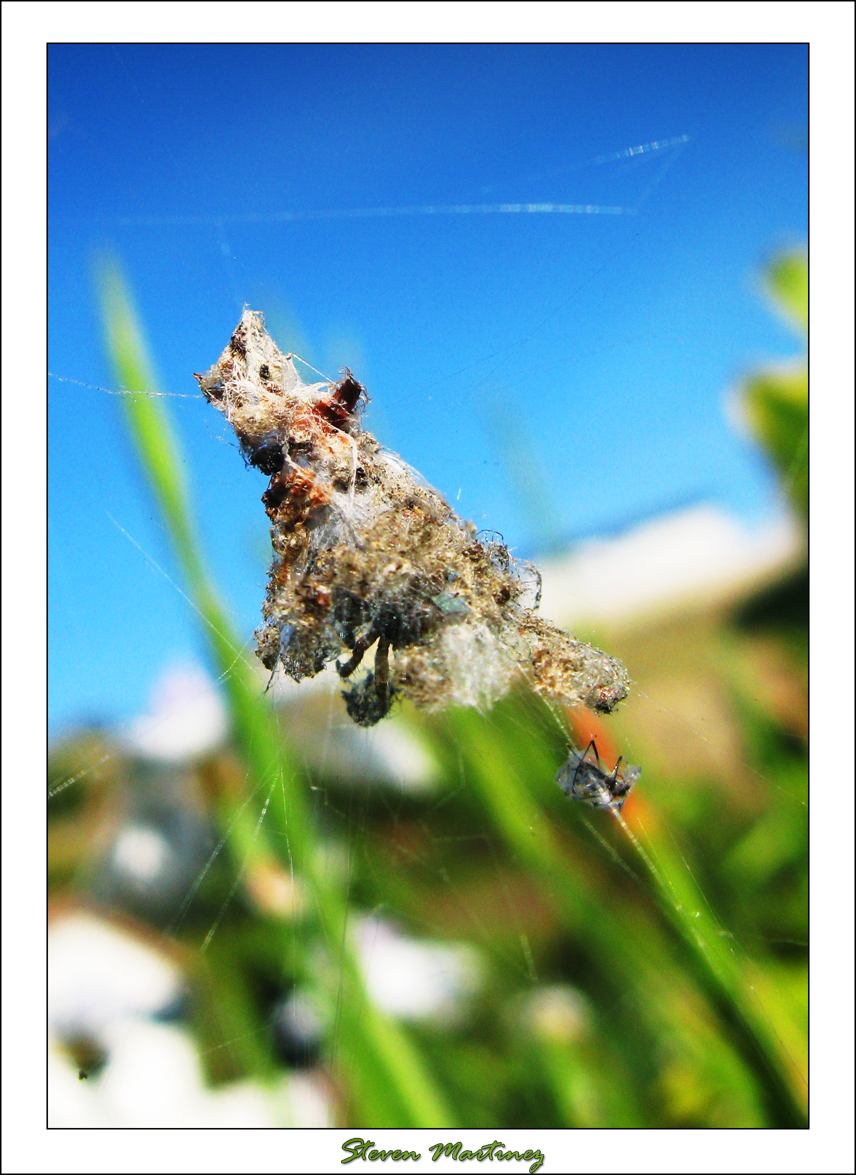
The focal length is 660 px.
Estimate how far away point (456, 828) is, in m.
0.083
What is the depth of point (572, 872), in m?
0.077
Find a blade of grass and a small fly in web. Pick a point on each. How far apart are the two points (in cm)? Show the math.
Blade of grass: at (263, 744), depth ~ 7.2 cm
Small fly in web: at (595, 779), depth ~ 5.1 cm
Gap across the image ~ 3.1 cm
Depth gap = 7.2 - 5.1 = 2.1 cm
Straight-line distance = sqrt(gap across the image**2 + depth gap**2) = sqrt(3.1**2 + 2.1**2) = 3.7 cm
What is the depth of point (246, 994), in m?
0.083
